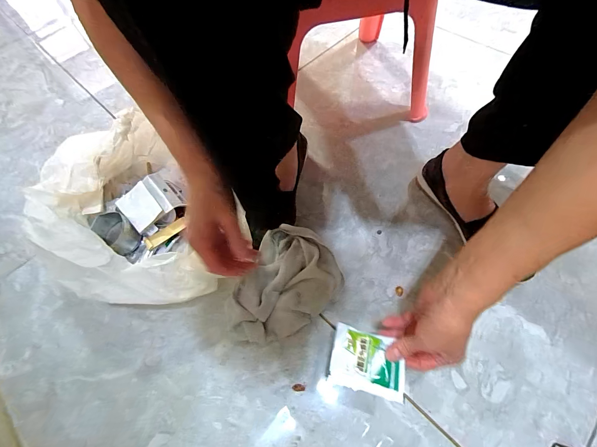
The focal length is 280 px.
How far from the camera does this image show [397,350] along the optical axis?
340mm

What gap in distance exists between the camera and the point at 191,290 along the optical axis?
0.41 m

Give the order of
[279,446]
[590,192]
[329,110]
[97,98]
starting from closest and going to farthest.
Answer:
1. [590,192]
2. [279,446]
3. [329,110]
4. [97,98]

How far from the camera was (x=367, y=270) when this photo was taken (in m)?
0.47

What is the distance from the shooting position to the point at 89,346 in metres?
0.45

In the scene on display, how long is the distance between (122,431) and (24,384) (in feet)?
0.58

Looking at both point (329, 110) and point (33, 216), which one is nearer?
point (33, 216)

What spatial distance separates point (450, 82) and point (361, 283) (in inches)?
21.82

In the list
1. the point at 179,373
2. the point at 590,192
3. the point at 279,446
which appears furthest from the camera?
the point at 179,373

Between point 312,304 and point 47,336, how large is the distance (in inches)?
17.12

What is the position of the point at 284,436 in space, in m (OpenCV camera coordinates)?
(-0.019, 0.284, 0.373)

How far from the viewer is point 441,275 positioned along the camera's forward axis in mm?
318

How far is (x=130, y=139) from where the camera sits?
50.9 cm

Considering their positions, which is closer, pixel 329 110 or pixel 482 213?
pixel 482 213

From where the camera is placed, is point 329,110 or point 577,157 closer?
point 577,157

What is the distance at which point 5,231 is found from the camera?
560 millimetres

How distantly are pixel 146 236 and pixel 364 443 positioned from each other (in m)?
0.46

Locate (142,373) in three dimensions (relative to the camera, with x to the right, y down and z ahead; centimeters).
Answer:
(-23.7, 22.8, 42.5)

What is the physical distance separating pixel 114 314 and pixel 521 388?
0.62 metres

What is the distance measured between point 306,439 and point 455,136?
618mm

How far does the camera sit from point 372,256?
19.00 inches

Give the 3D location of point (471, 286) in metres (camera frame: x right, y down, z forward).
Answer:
(0.174, 0.063, 0.283)

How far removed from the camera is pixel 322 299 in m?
0.43
